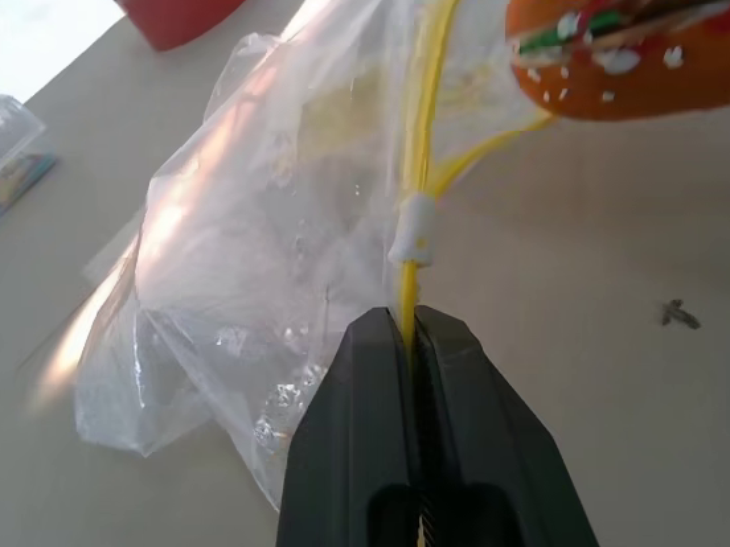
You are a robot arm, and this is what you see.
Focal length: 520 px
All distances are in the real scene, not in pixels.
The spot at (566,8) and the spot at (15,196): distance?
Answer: roughly 387 millimeters
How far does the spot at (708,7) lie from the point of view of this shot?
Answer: Roughly 105 millimeters from the viewpoint.
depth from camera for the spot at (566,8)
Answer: Roughly 121 millimeters from the viewpoint.
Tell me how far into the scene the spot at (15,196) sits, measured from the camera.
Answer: It's about 369 millimeters away.
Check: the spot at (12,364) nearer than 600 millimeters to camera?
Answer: Yep
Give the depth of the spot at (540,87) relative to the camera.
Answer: That's 134 millimeters.
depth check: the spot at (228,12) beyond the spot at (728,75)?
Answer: Yep
